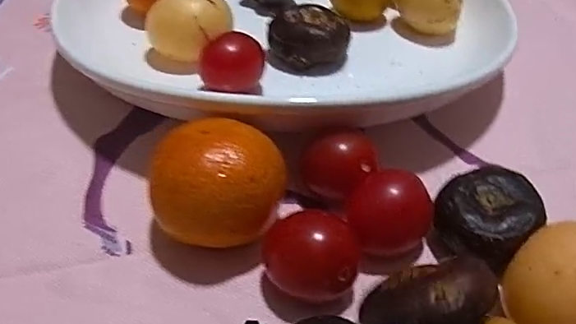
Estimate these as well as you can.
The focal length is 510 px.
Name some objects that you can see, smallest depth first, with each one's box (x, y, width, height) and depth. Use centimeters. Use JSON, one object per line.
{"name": "red cherry tomato", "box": [262, 210, 100, 93], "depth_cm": 14.9}
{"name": "red cherry tomato", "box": [346, 169, 87, 88], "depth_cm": 16.6}
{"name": "dark brown chestnut", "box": [434, 165, 113, 110], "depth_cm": 17.0}
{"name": "red cherry tomato", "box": [300, 130, 79, 71], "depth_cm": 18.0}
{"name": "red cherry tomato", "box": [199, 31, 66, 62], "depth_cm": 20.4}
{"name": "dark brown chestnut", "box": [268, 4, 83, 70], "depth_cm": 22.9}

